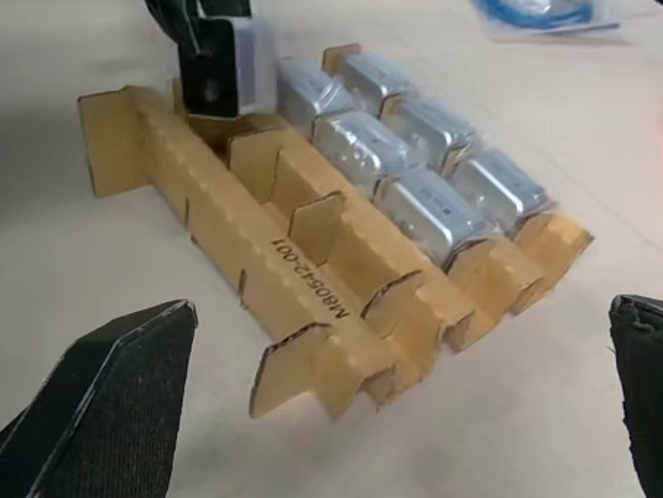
- the surface at (392, 229) depth: 24.6 centimeters
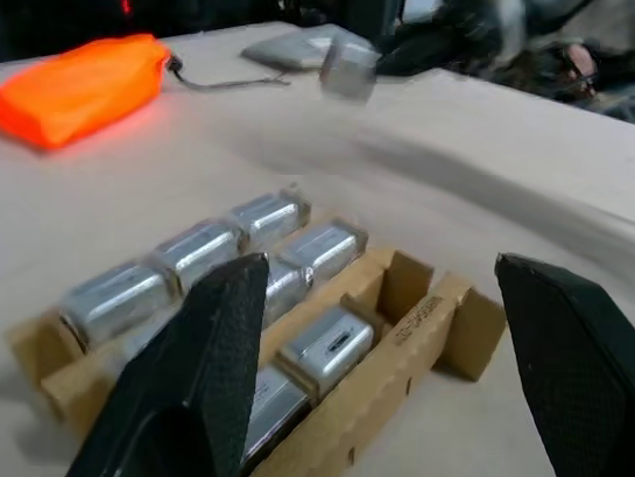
- the surface at (397, 237) depth: 34.4 centimeters
